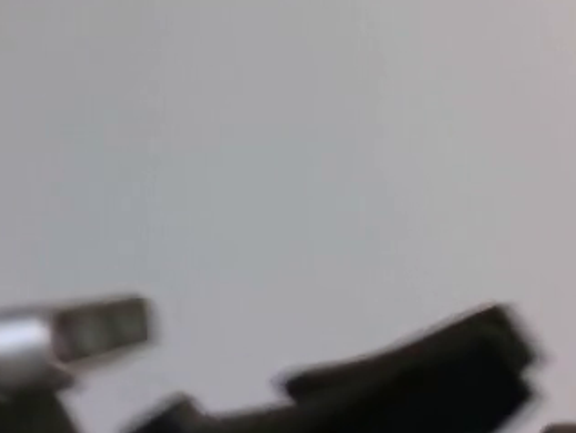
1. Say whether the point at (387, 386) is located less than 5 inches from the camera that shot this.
nope
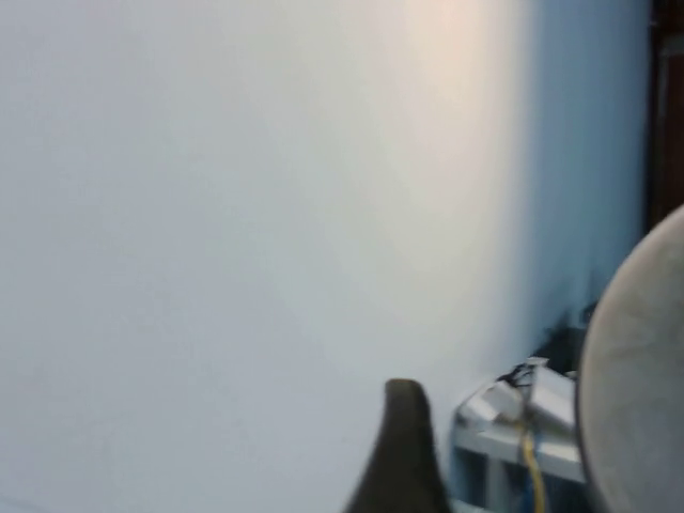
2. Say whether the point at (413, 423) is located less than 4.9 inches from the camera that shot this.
yep
